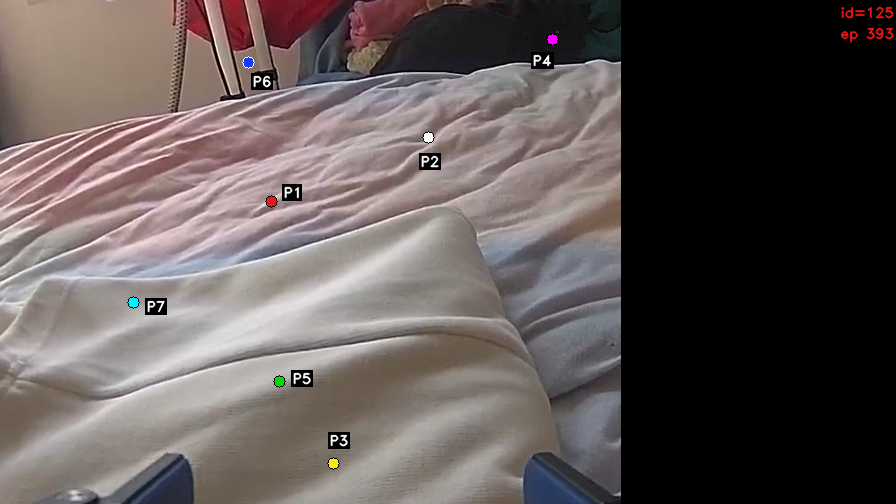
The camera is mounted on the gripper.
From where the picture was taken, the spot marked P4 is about 114 centimeters away.
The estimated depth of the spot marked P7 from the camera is 35 centimeters.
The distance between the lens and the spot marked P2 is 59 centimeters.
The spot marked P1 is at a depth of 53 centimeters.
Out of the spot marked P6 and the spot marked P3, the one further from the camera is the spot marked P6.
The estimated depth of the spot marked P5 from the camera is 24 centimeters.
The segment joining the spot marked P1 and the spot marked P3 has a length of 34 centimeters.
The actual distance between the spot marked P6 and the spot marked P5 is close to 129 centimeters.
